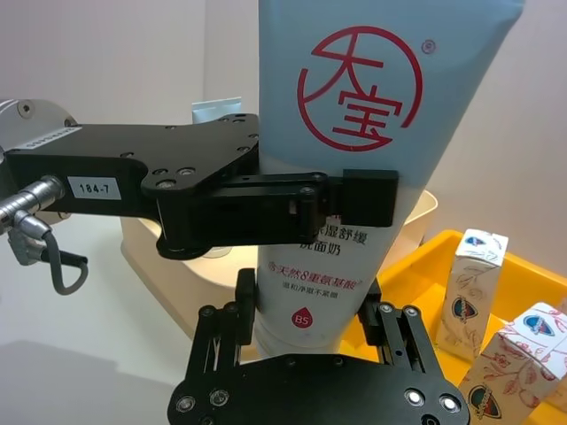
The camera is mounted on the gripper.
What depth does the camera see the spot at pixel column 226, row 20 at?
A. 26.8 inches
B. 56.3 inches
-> A. 26.8 inches
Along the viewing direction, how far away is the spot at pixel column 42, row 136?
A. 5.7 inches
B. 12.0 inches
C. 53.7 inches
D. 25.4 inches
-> A. 5.7 inches
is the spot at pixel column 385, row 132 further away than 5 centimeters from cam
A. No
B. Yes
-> B. Yes
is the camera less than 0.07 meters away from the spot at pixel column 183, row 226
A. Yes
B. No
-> B. No
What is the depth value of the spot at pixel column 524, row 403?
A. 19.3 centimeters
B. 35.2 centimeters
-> A. 19.3 centimeters
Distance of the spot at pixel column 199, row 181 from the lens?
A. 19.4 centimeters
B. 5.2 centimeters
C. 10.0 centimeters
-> C. 10.0 centimeters
